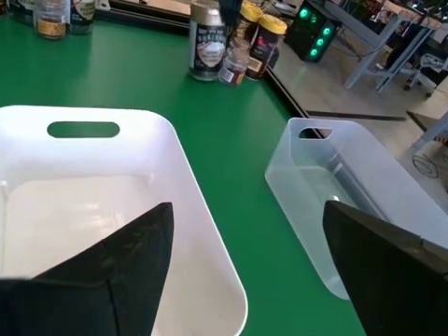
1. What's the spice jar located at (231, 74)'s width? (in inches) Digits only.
1.5
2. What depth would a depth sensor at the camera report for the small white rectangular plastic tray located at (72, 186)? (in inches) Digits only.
11.1
